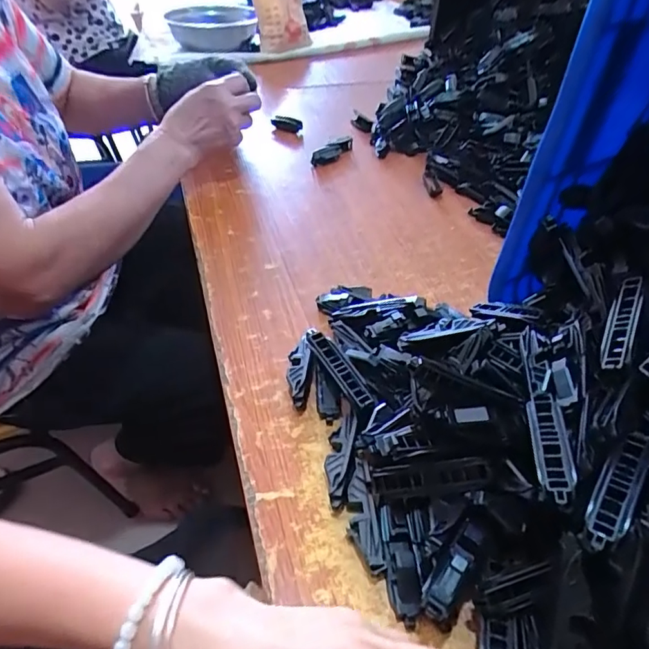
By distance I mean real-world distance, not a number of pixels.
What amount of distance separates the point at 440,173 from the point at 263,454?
1.541 ft

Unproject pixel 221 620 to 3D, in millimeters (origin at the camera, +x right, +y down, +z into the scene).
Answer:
(-51, 145, 248)

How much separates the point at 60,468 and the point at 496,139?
31.09 inches

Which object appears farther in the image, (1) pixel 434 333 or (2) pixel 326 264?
(2) pixel 326 264

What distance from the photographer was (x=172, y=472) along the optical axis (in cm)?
87.6

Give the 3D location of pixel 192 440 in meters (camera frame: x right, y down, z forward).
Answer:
(-0.183, 0.160, 0.702)

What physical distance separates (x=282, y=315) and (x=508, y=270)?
20.9 centimetres

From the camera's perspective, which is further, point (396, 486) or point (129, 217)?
point (129, 217)

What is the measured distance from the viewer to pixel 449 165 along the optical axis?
0.683 metres

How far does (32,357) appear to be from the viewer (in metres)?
0.642

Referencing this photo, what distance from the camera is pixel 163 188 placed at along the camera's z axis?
0.591 m

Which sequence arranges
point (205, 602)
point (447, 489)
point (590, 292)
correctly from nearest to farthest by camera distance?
1. point (205, 602)
2. point (447, 489)
3. point (590, 292)

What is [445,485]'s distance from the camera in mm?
322

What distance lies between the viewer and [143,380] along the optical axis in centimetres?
68.6

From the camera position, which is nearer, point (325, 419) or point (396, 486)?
point (396, 486)

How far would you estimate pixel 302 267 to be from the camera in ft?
1.742

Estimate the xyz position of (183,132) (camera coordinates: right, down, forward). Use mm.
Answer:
(-168, -230, 604)

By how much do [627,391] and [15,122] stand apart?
0.698 m

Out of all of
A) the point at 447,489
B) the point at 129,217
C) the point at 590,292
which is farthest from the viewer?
the point at 129,217

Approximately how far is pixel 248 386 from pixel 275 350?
0.045m

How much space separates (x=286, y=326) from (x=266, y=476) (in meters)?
0.155

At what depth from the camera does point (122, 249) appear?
1.783ft

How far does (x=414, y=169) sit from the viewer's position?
70.1 centimetres
